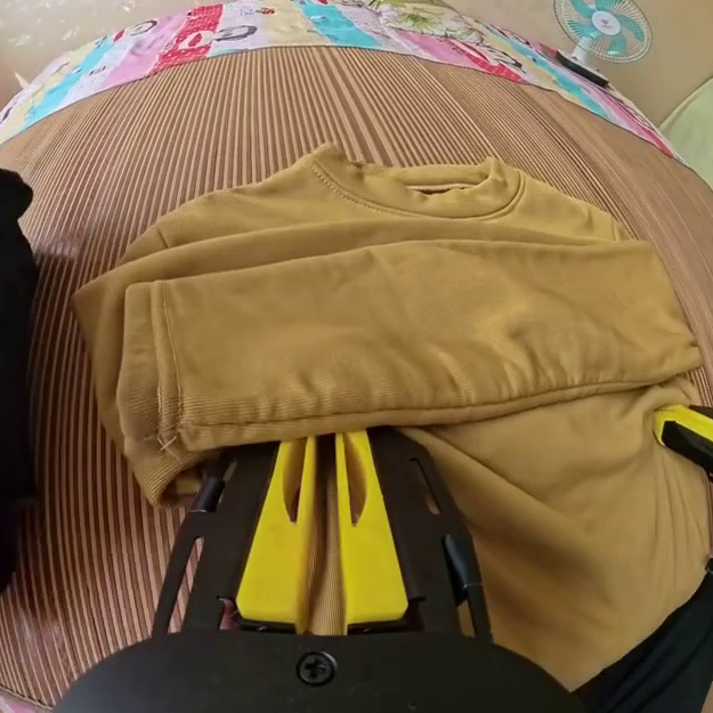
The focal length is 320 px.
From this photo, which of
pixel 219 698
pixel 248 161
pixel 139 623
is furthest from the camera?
pixel 248 161

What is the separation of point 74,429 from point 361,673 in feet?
0.708

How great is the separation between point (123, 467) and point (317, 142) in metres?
0.322

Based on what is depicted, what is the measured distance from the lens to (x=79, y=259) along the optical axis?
8.23 inches

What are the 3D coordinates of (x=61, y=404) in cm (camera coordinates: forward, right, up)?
(15.8, -19.8, -2.2)

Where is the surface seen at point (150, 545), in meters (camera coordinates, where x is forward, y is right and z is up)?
(0.131, -0.113, -0.099)

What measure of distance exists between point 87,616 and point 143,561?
0.063 m

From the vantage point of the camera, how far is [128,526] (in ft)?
0.441

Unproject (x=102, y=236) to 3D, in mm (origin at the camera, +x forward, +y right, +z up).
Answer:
(220, -215, 116)

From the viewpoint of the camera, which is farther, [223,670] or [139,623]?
[139,623]

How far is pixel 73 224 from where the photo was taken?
22.9cm

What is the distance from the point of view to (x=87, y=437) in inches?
5.96

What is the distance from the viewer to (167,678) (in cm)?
3.0

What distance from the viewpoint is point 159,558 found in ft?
0.424

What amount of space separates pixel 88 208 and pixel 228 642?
1.225ft

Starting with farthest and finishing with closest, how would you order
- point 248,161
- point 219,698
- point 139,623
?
point 248,161, point 139,623, point 219,698

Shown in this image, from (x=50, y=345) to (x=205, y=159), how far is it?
0.719 feet

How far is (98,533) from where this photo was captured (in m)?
0.129

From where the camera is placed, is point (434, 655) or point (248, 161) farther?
point (248, 161)

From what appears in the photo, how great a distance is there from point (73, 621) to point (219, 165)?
1.239 ft

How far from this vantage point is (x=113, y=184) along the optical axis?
0.827 ft

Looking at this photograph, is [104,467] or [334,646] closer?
[334,646]

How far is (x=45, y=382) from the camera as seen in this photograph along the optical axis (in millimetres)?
163
